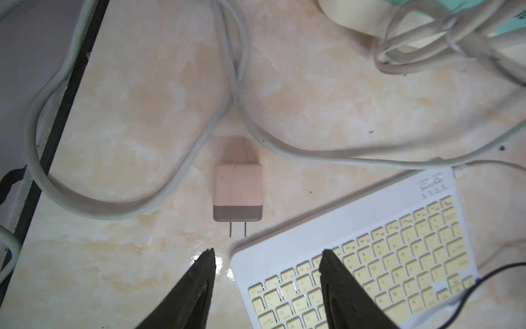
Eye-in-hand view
Work out how far left or right the adapter located at [237, 193] is from the claw. Use centimeters. Reply in plain English.
2.1 centimeters to the left, more or less.
Would the adapter located at [237, 193] remain out ahead of the end effector after it moves 3.2 centimeters forward?
Yes
